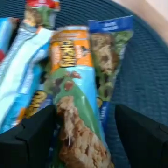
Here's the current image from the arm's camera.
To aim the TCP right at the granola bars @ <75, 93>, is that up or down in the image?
Shift up, then it points at the granola bars @ <75, 93>.
